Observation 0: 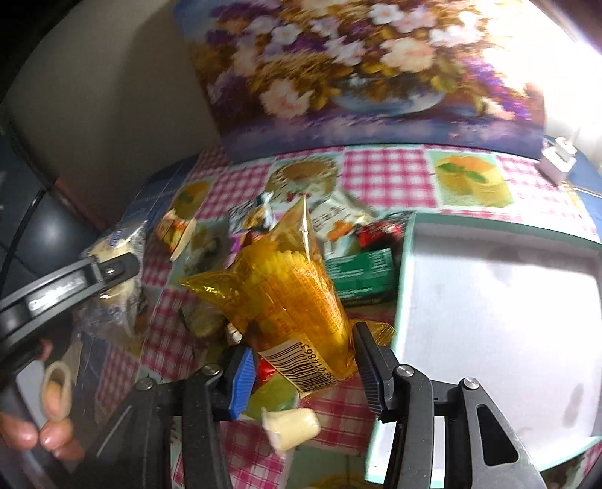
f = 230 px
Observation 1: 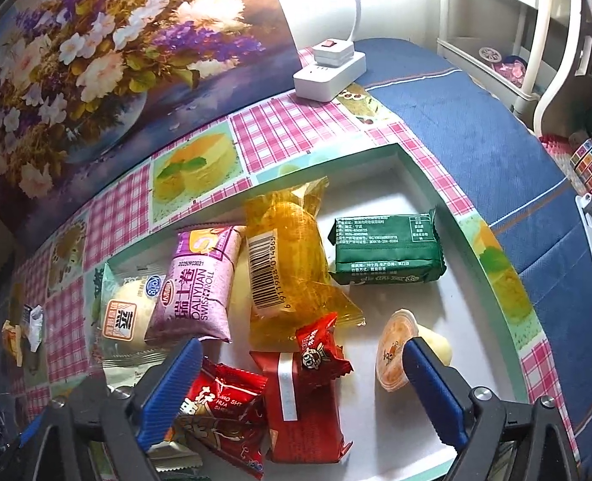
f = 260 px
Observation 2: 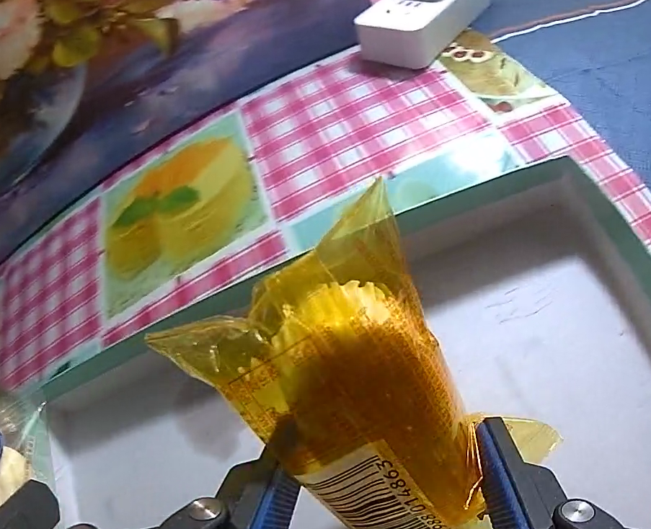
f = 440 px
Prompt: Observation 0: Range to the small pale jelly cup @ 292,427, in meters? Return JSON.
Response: {"answer_m": 0.140}

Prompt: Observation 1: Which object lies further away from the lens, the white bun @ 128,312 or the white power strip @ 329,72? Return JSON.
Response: {"answer": "white power strip"}

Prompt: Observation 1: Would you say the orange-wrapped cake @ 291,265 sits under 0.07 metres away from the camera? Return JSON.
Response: {"answer": false}

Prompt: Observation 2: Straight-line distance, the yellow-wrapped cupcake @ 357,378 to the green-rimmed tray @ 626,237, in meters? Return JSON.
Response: {"answer_m": 0.123}

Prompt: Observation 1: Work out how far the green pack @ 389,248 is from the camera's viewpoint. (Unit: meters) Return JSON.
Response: {"answer_m": 0.161}

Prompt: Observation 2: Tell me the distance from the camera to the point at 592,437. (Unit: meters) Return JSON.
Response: {"answer_m": 0.129}

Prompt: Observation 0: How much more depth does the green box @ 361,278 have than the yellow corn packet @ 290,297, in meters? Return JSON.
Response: {"answer_m": 0.098}

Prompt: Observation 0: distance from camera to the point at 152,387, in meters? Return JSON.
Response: {"answer_m": 0.062}

